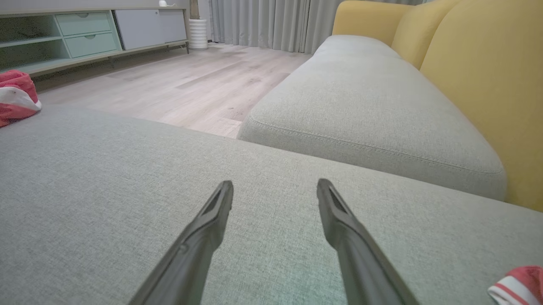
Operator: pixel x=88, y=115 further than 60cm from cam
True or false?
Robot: false
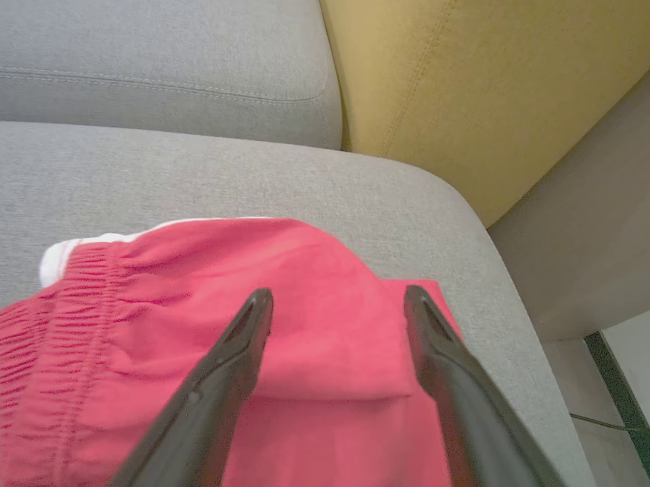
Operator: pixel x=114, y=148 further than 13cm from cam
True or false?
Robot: true
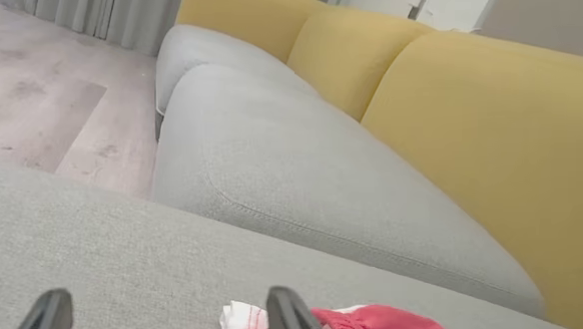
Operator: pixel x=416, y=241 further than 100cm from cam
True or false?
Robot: false
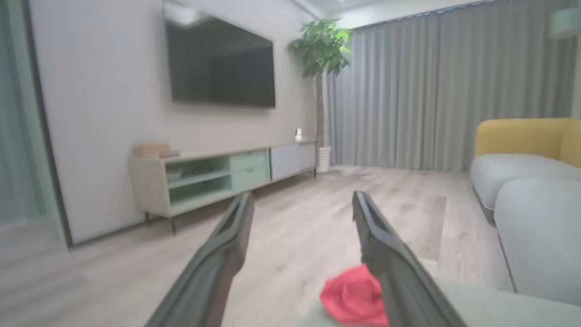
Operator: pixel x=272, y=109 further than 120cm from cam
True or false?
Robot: true
